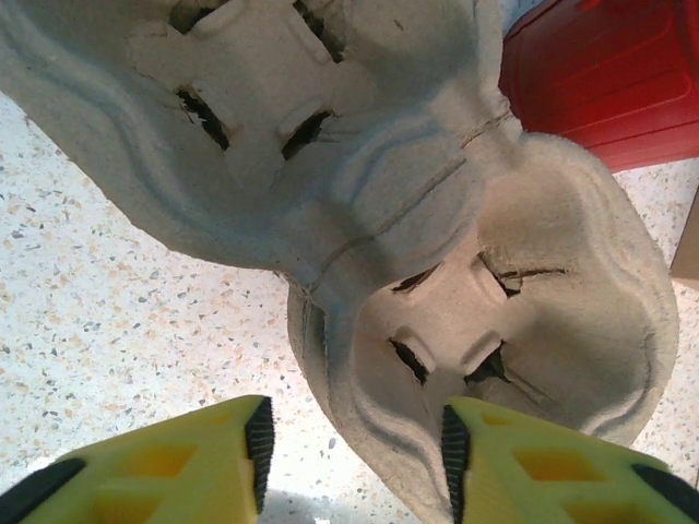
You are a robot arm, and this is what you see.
Input: Distance, please: fingertips to the pulp carrier at (513, 295). I need it in inches.
Output: roughly 3.6 in
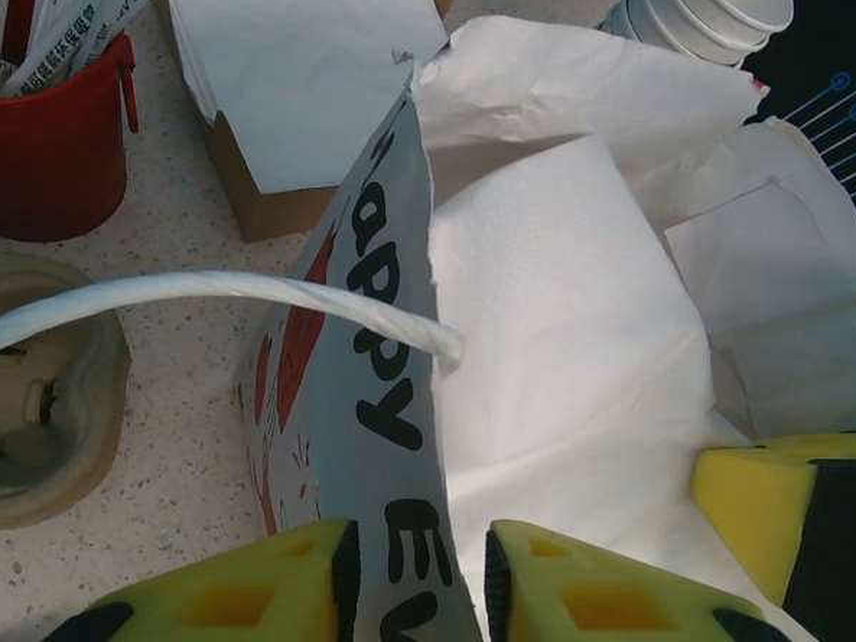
Input: Distance, please: fingertips to the pulp cup carrier at (23, 387). I need it in inches.
Output: roughly 9.2 in
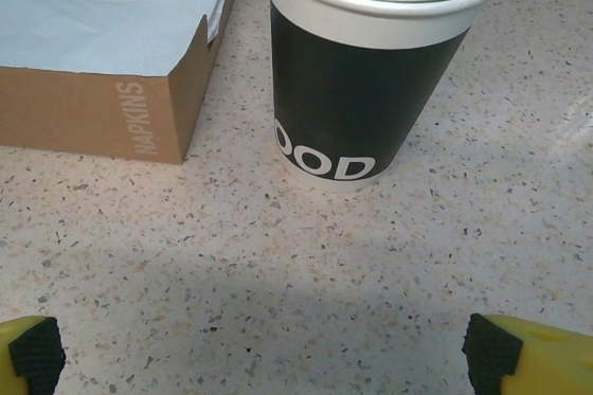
Input: Distance, please: fingertips to the cups at (371, 63). I need it in inches.
Output: roughly 3.9 in
